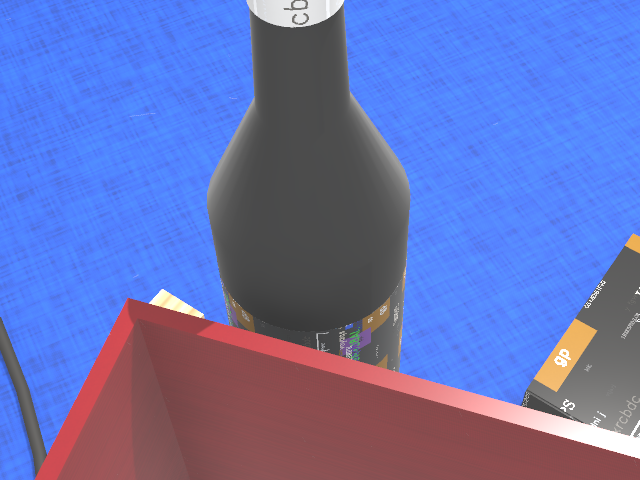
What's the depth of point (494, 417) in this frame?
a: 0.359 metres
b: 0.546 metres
a
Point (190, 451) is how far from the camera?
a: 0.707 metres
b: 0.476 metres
b
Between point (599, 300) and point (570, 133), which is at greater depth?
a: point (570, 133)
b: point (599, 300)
a
